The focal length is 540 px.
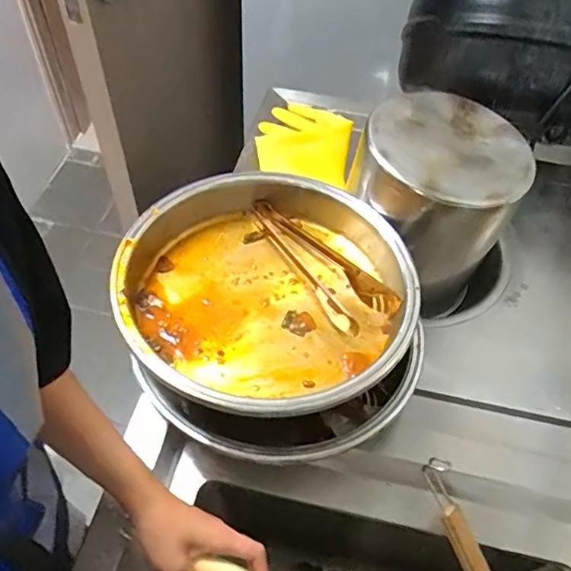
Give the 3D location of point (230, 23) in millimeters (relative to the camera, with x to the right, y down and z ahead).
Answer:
(-116, -551, 1141)

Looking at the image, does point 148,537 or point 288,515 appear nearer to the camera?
point 148,537

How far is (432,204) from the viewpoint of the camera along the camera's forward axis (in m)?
0.603

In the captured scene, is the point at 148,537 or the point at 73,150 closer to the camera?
the point at 148,537

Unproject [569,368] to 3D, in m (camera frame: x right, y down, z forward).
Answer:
(0.363, 0.106, 0.693)

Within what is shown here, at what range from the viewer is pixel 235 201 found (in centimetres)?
70.8

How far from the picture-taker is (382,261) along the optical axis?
649mm

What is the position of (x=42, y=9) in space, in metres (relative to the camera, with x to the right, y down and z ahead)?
(-0.672, -0.763, 1.500)

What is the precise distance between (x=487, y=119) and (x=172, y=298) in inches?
17.26

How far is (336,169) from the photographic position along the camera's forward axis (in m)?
0.827

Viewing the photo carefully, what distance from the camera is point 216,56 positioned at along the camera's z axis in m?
1.186

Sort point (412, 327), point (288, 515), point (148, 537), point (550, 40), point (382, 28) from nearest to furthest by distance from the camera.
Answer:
point (148, 537)
point (412, 327)
point (550, 40)
point (288, 515)
point (382, 28)

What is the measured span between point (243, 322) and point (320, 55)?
3.942 ft

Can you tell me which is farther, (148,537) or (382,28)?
(382,28)

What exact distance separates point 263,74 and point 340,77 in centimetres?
34.7

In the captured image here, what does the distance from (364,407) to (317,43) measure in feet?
4.138

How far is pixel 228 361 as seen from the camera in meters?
0.582

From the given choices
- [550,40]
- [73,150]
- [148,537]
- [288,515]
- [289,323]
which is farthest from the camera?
[73,150]

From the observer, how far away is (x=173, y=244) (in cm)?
65.4

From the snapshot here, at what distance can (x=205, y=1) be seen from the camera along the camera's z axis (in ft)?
3.669

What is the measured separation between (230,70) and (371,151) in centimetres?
69.6

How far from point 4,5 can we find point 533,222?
5.021 feet

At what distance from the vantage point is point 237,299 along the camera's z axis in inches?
24.86
